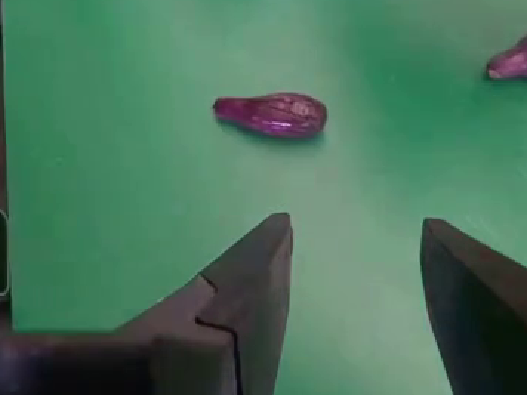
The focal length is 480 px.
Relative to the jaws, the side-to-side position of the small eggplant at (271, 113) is 3.4 cm left.
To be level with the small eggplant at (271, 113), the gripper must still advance 14.5 cm.
